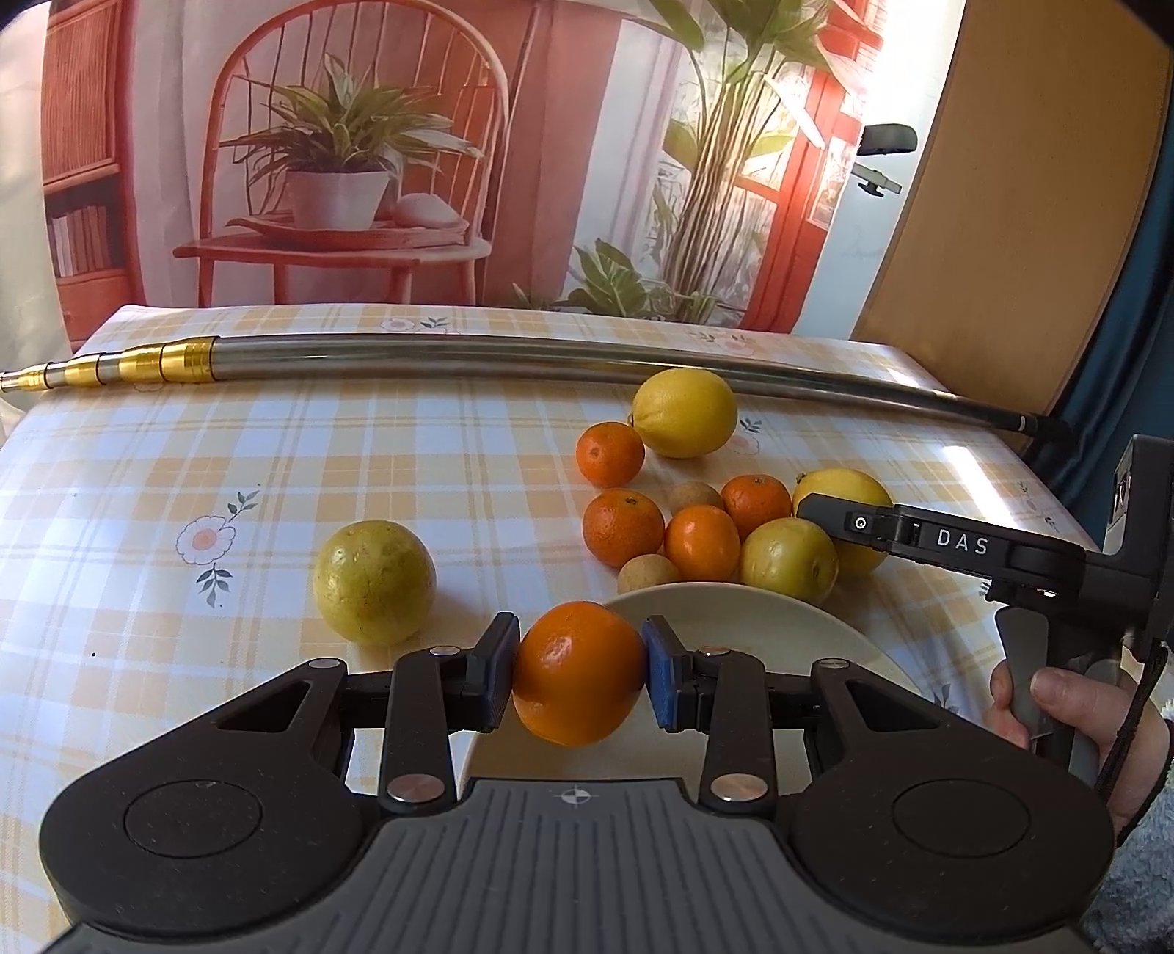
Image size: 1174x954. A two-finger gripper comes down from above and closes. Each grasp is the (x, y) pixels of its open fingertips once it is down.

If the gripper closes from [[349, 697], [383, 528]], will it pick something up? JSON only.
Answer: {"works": true}

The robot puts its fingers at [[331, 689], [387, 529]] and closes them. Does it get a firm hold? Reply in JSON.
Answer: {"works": true}

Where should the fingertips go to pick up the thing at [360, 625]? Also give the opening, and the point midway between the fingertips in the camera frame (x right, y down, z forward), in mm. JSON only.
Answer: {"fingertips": [[293, 616], [463, 591]], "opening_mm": 69, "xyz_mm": [-76, 42, 199]}

